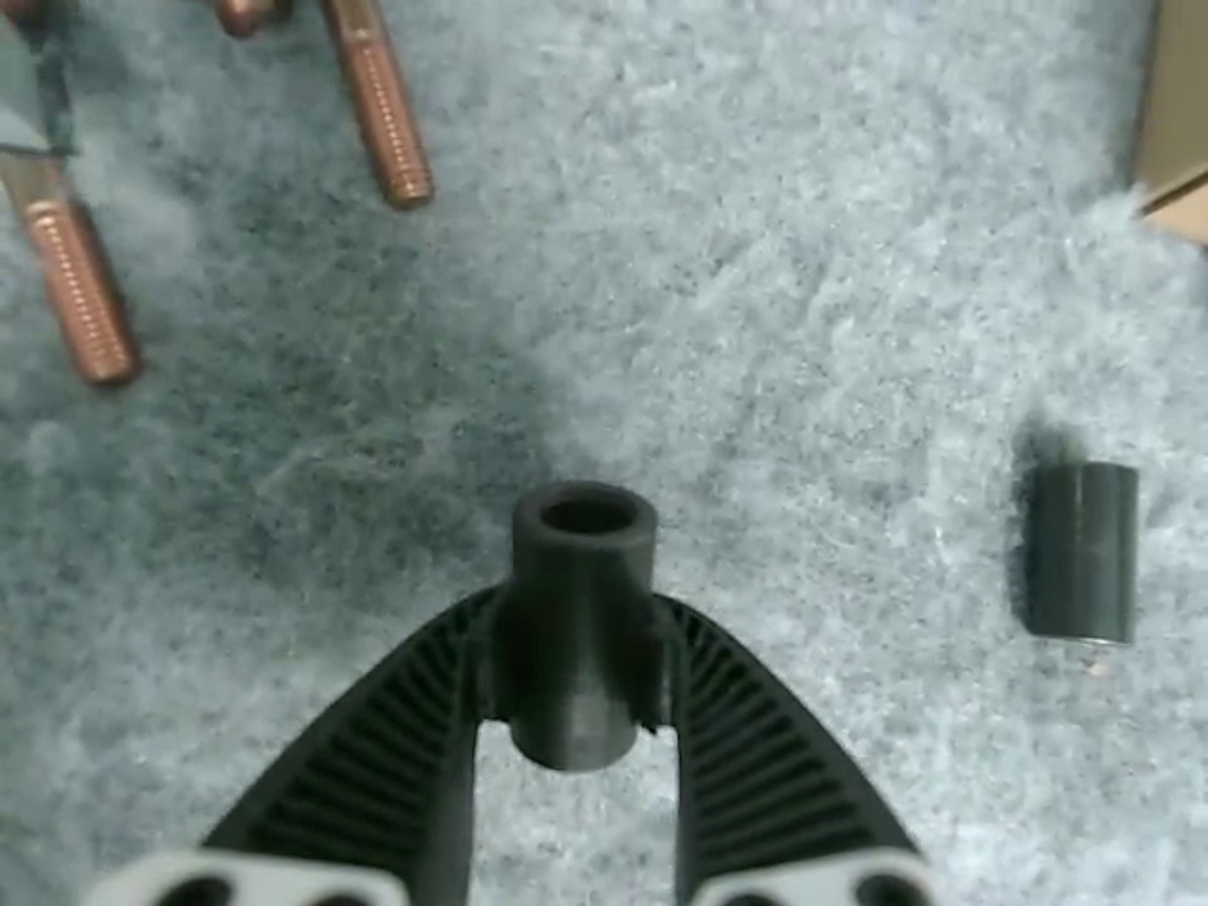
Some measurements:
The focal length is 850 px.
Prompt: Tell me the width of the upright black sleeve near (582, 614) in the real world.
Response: About 0.023 m

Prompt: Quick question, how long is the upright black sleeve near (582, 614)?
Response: About 0.038 m

